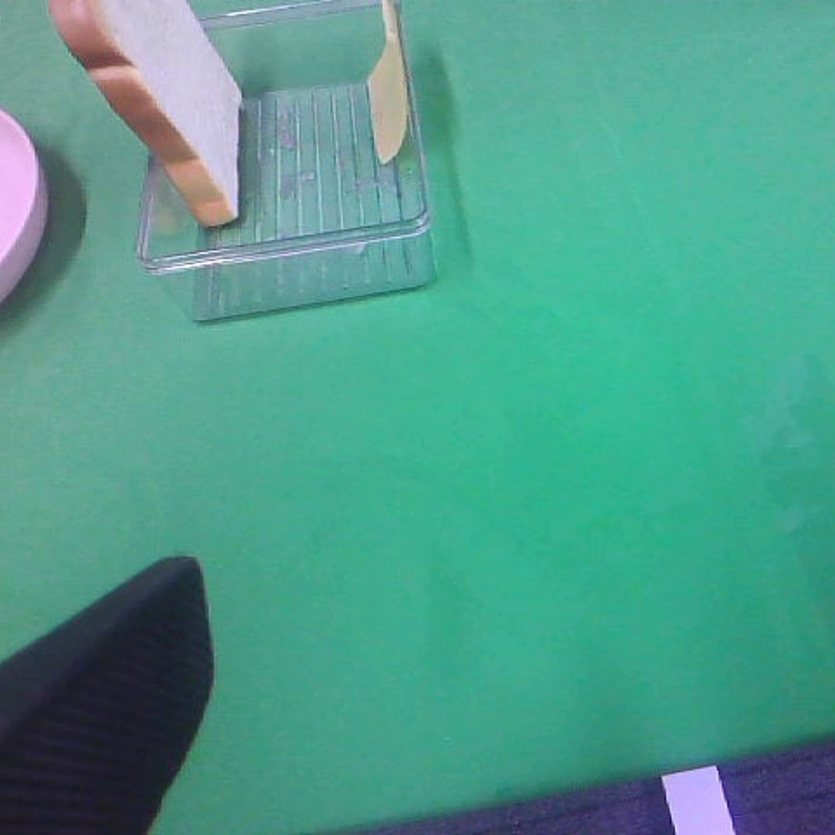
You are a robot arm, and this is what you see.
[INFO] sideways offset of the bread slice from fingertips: Left by 0.163m.
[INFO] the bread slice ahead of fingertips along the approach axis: 0.321m.
